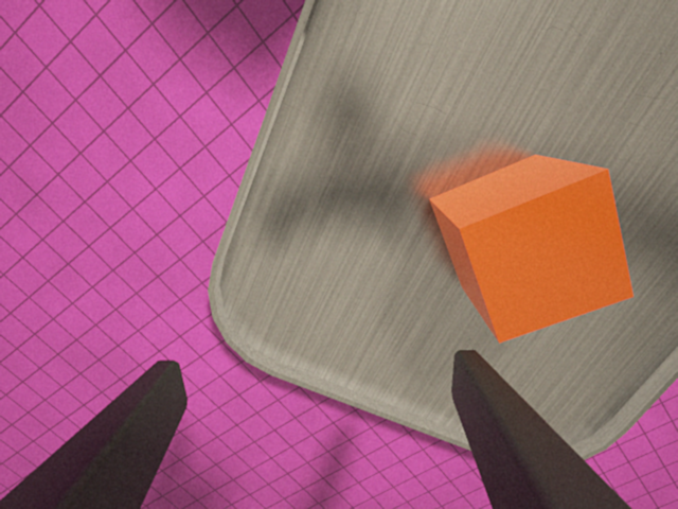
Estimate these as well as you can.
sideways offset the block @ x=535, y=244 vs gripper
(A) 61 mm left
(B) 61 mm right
(B) 61 mm right
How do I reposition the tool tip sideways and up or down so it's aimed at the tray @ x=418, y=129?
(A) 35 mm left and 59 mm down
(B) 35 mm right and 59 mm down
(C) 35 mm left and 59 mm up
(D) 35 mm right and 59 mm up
(D) 35 mm right and 59 mm up
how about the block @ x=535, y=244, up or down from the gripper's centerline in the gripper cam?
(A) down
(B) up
(B) up
